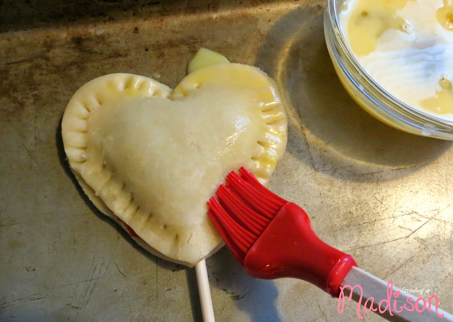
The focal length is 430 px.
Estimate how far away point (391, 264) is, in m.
0.182
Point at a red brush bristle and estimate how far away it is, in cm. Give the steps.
Position in the image: (243, 211)
Edge pixels: (234, 256), (250, 172)
Apparent size = sqrt((250 - 234)**2 + (256 - 172)**2) = 86 px
Actual size ~ 3.2 cm
Distance = focal length * actual size / apparent size = 430 * 3.2 / 86 = 16.0 cm
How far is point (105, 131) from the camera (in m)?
0.174
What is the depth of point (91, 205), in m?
0.188
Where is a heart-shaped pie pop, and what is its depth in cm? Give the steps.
Position in the image: (172, 150)
Edge pixels: (79, 181), (282, 110)
Apparent size = sqrt((282 - 79)**2 + (181 - 110)**2) = 215 px
Actual size ~ 8.7 cm
Distance = focal length * actual size / apparent size = 430 * 8.7 / 215 = 17.4 cm
